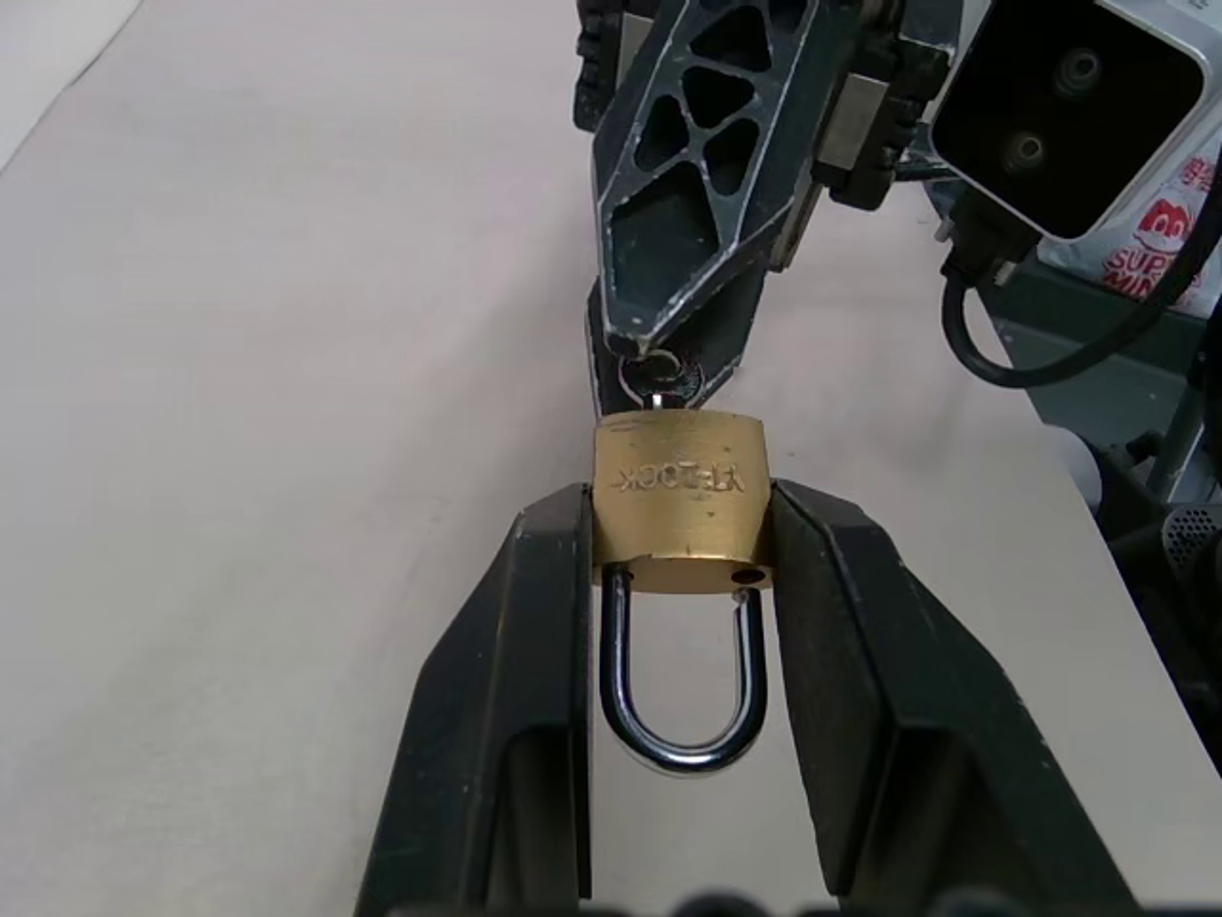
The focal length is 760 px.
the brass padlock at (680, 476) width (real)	2 centimetres.
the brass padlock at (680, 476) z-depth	9 centimetres.
